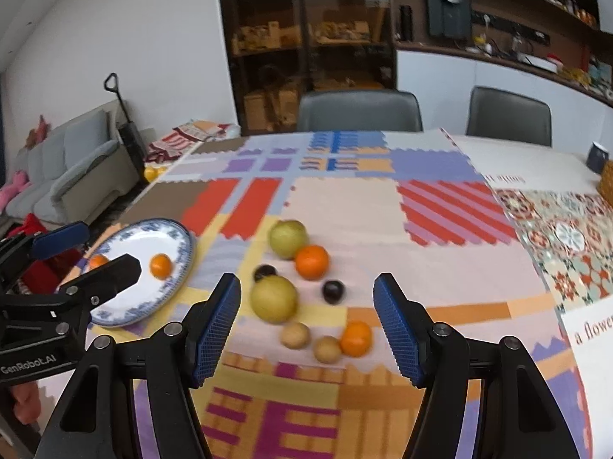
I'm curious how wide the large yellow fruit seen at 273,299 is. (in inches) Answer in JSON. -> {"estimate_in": 1.9}
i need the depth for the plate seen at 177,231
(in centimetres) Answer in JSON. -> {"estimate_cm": 38.0}
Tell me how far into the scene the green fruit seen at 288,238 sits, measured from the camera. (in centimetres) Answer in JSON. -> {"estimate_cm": 31.1}
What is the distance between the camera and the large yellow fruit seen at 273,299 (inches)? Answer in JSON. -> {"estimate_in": 9.3}
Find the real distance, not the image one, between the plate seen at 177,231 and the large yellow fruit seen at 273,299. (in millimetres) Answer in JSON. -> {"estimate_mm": 230}
